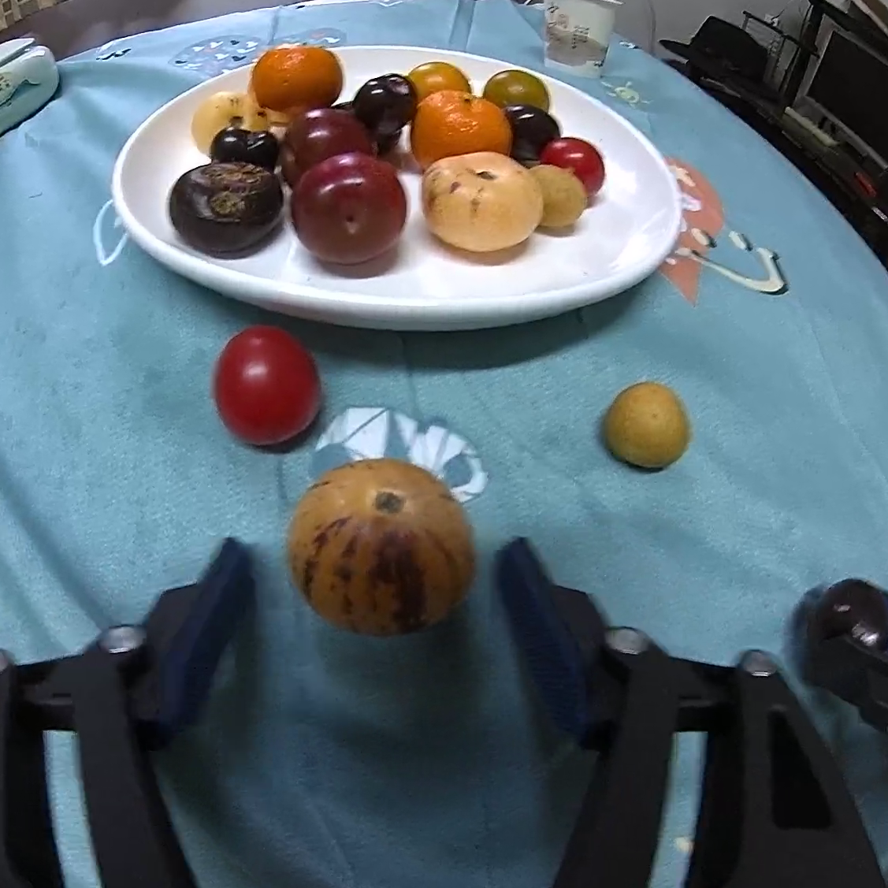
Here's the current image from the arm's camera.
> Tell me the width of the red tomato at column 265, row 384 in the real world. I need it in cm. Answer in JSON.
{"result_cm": 2.9}
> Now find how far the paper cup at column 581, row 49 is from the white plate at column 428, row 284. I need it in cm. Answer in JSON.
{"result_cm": 33.5}
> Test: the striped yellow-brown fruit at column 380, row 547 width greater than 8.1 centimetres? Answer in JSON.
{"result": false}
